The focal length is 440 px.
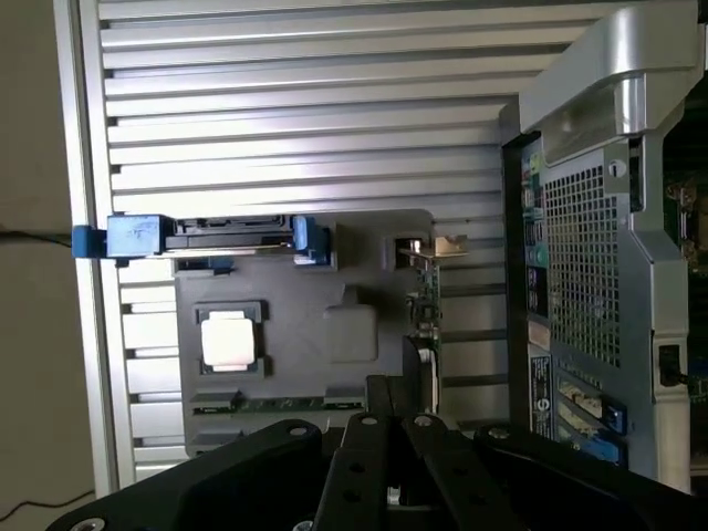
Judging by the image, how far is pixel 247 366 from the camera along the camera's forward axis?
0.359 m

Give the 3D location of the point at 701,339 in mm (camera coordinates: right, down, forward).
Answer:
(287, 56, 355)

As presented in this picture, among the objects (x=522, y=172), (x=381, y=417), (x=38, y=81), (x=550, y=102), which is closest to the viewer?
(x=381, y=417)

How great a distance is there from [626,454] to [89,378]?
406 millimetres

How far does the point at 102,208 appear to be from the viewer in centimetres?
37.5

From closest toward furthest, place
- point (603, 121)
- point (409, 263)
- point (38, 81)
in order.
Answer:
point (603, 121), point (409, 263), point (38, 81)

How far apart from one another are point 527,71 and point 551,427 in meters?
0.300

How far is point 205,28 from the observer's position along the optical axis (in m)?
0.369

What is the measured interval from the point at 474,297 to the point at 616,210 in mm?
163

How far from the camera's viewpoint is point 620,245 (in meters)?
0.224

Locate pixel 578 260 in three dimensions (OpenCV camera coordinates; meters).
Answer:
(0.141, -0.006, 0.271)

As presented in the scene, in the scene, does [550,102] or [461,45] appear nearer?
[550,102]

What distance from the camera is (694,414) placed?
358 millimetres

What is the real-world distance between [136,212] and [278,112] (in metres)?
0.151

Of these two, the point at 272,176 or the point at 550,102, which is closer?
the point at 550,102

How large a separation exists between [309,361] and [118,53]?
309 mm

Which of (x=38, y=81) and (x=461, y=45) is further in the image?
(x=38, y=81)

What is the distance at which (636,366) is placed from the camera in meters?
0.217

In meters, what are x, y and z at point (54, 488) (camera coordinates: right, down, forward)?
(-0.906, 0.662, 1.307)

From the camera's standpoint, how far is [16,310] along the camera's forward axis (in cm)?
127.7

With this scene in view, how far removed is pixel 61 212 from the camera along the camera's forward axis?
1.247 m

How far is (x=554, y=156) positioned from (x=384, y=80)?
0.519 feet

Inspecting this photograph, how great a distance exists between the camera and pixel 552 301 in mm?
310
